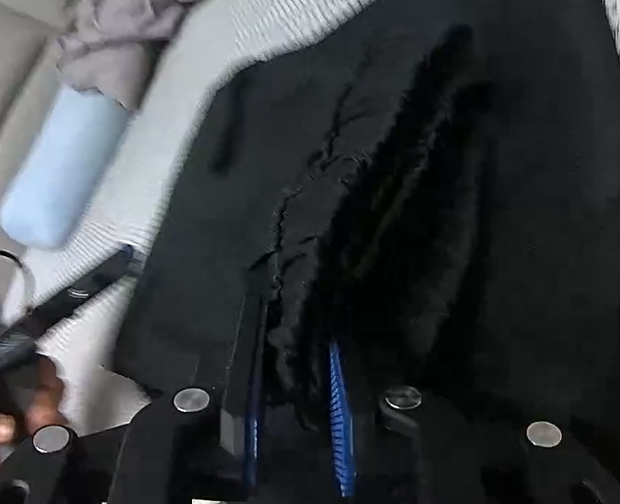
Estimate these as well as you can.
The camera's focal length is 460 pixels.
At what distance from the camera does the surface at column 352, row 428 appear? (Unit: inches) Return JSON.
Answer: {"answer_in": 3.1}
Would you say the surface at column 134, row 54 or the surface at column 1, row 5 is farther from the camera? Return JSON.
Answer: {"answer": "surface at column 1, row 5"}
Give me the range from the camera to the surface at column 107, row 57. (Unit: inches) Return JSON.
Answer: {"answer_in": 30.5}
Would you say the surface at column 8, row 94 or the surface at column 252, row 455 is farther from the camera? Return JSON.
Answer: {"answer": "surface at column 8, row 94"}
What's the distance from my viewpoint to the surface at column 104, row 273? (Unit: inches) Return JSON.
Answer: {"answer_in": 11.9}
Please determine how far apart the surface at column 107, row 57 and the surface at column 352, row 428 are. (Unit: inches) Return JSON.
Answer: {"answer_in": 35.3}
